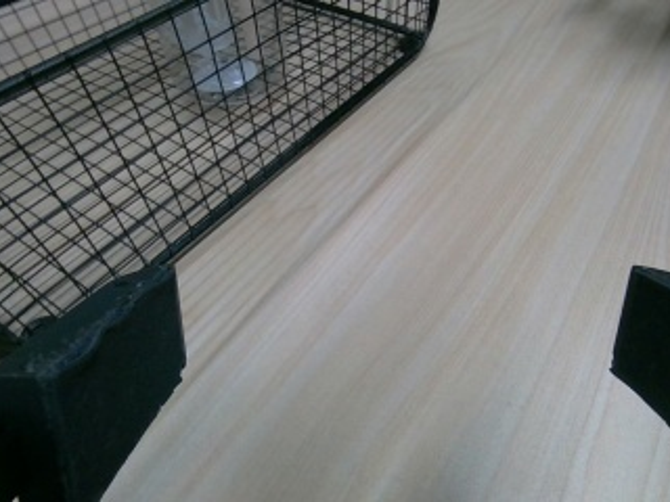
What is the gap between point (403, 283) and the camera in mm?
209

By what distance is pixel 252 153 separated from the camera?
0.271 meters

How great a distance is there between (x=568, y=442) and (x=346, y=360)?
0.291ft

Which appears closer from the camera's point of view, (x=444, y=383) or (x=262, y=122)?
(x=444, y=383)

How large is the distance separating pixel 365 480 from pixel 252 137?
0.183 meters

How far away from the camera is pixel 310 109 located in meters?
0.297

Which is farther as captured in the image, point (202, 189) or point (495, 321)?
point (202, 189)

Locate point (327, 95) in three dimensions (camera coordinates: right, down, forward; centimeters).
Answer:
(-0.5, -10.5, 30.6)

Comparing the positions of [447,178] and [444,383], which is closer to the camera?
[444,383]

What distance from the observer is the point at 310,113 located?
0.956ft

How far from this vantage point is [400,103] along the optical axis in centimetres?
29.9

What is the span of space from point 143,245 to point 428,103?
0.642ft

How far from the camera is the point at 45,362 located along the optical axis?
57 millimetres

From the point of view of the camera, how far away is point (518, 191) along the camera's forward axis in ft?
0.798

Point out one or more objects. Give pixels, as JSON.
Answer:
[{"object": "basket", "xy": [72, 197]}]

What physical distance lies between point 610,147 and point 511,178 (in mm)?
70

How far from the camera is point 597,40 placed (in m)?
0.342

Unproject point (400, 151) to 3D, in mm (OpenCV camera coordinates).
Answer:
(39, -59, 268)
